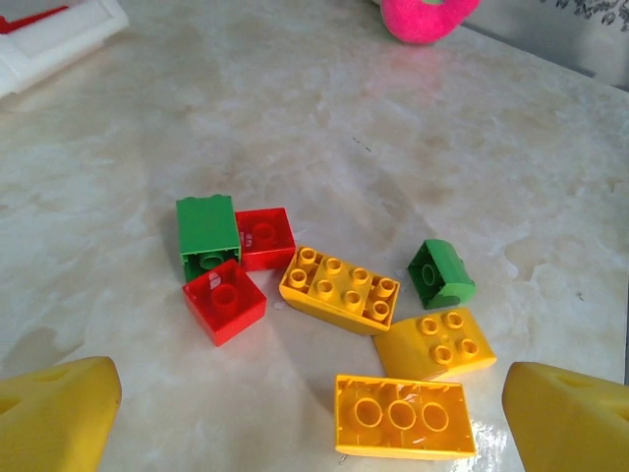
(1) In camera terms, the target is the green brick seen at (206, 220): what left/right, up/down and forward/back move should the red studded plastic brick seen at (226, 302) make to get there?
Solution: Left by 0.6 in / up by 1.7 in / forward by 0.6 in.
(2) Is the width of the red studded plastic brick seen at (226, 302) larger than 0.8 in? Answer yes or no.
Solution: Yes.
